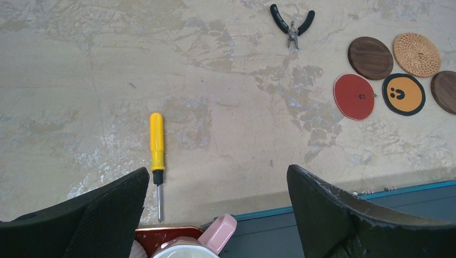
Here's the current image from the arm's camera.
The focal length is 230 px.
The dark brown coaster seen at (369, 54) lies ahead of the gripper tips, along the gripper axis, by 31.1 cm.
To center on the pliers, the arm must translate right.
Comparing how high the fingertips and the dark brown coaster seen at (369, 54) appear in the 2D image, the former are lower.
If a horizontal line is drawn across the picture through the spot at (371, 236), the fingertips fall above it.
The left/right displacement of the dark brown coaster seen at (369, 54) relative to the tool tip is 26.5 cm to the right.
